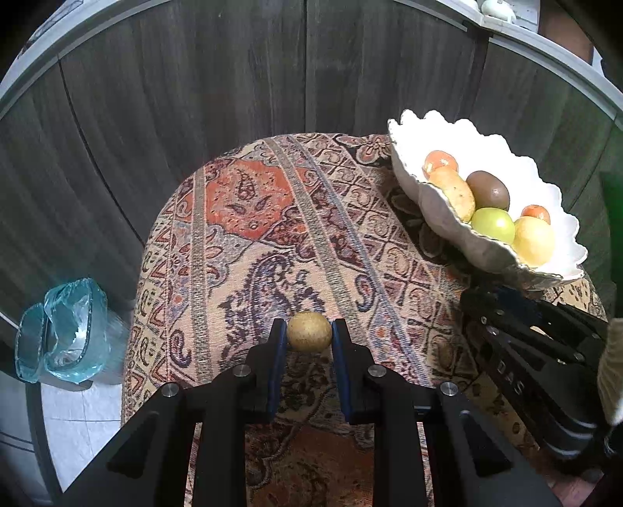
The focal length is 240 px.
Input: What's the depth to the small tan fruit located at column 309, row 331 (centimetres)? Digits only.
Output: 10.9
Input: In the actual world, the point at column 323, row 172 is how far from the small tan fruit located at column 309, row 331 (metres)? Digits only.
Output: 0.204
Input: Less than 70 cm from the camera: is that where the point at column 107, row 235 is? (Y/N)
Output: Y.
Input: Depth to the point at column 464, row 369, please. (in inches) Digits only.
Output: 5.4
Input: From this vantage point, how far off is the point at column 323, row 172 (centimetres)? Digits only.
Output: 26.0
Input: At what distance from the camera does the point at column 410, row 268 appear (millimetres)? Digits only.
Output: 189
